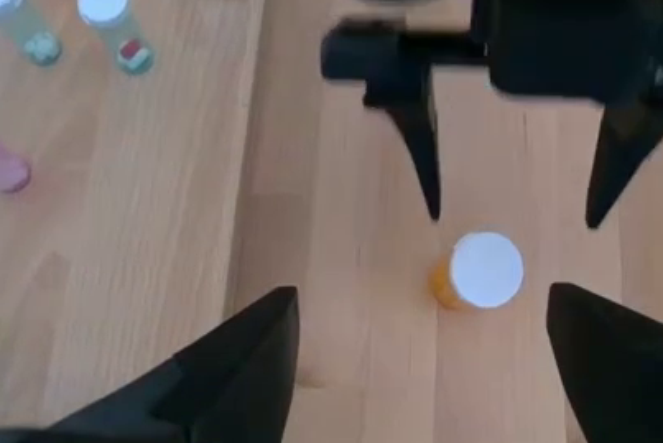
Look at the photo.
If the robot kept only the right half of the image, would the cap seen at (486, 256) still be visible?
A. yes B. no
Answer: A.
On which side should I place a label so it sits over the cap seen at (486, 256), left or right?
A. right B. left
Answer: A.
